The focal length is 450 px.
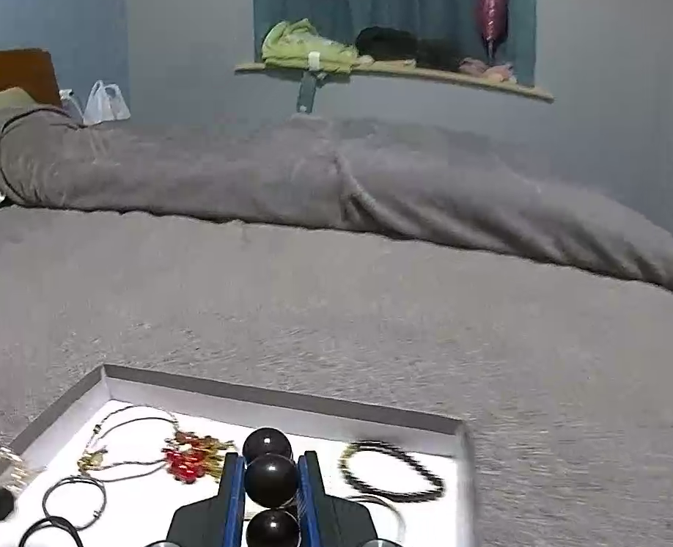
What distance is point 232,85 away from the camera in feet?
7.320

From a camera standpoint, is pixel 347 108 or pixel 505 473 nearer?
pixel 505 473

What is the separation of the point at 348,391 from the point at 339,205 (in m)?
0.456

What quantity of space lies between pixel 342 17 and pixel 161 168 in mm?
2157

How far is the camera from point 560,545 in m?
0.219

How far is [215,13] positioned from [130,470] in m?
2.437

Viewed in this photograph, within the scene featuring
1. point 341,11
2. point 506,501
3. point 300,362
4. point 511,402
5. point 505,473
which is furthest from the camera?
point 341,11

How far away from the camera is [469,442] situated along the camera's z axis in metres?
0.266

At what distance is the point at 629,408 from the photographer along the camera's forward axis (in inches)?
13.88

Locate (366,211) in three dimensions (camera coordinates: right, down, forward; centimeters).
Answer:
(5.2, -10.4, 75.4)

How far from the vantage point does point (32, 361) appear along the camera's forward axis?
38.6cm

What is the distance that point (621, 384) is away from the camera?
0.389 metres

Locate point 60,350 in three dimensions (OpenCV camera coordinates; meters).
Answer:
(-0.290, 0.072, 0.408)

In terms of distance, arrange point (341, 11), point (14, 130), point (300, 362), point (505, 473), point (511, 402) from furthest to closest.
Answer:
point (341, 11)
point (14, 130)
point (300, 362)
point (511, 402)
point (505, 473)

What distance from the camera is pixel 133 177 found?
884mm

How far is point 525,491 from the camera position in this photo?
26.4 cm

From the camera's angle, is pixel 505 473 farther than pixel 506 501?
Yes

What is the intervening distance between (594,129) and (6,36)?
2728 mm

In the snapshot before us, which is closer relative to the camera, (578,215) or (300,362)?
(300,362)

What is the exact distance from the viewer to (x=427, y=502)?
0.256 meters

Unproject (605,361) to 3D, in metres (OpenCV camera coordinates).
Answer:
(0.301, 0.080, 0.430)

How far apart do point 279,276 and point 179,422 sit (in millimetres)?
293

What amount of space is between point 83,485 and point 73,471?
0.063ft
